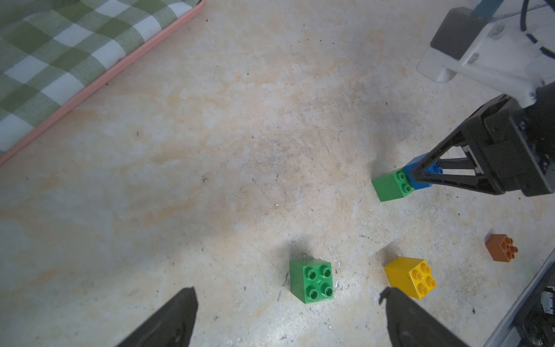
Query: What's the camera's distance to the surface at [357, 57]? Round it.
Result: 32 centimetres.
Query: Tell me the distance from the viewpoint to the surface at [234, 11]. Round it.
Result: 26 centimetres.
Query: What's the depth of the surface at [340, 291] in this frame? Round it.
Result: 23 centimetres.
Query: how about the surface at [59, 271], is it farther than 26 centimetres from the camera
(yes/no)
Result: No.
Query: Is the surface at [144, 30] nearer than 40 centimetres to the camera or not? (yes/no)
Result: Yes.
